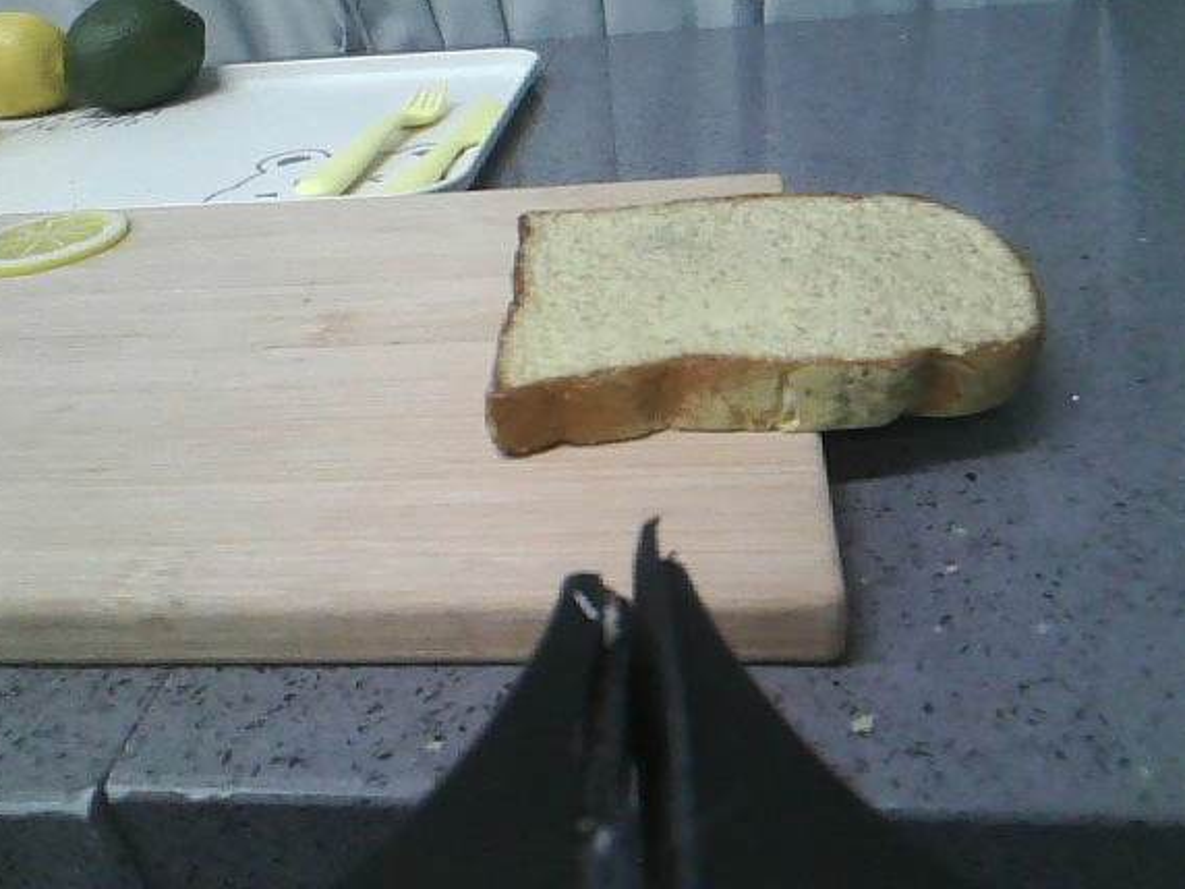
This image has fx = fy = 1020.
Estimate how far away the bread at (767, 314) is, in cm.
26.7
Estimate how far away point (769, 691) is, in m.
0.197
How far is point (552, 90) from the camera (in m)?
0.615
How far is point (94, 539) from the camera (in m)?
0.232
